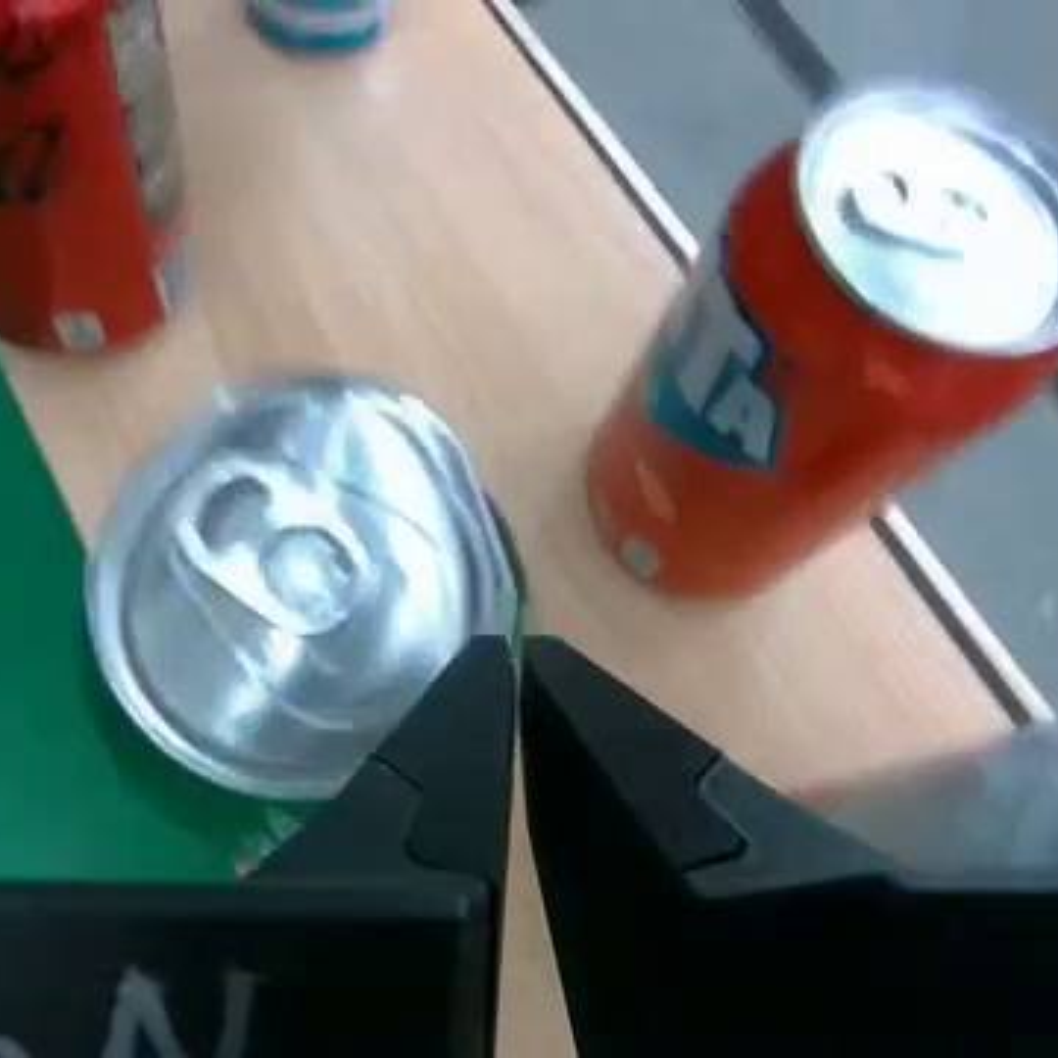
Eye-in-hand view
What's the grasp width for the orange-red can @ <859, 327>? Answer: 57 mm.
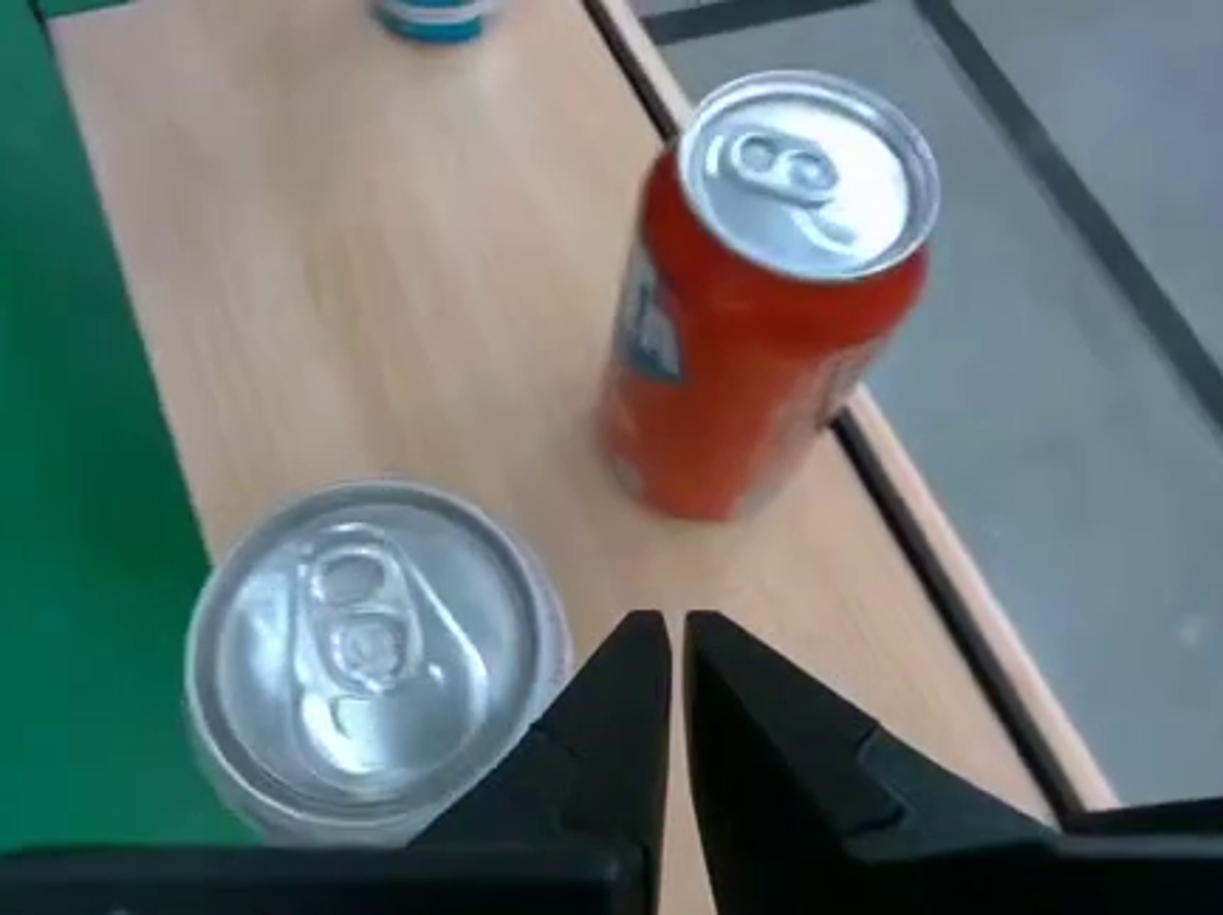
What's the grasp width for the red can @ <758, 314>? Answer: 59 mm.
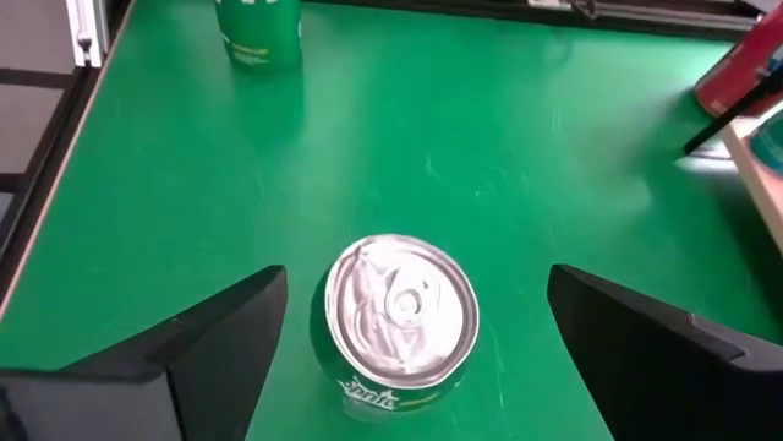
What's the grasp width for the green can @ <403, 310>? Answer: 60 mm.
